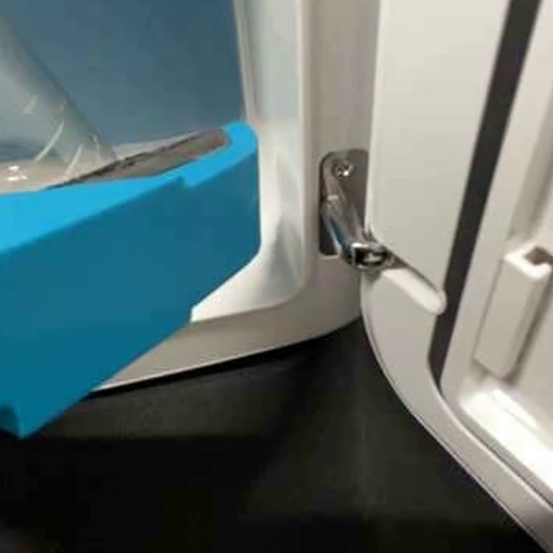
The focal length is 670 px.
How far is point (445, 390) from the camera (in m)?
0.164
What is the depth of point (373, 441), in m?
0.193
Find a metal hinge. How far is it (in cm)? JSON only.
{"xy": [344, 168], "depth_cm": 16.1}
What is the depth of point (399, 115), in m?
0.133
